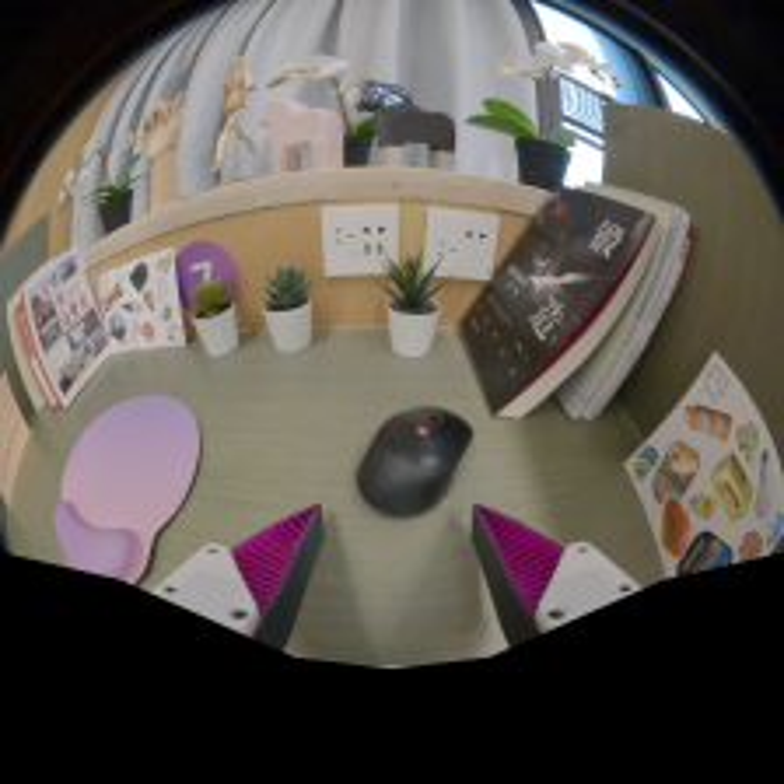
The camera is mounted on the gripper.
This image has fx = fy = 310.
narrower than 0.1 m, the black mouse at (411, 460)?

yes

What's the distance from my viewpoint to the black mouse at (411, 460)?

7.8 in

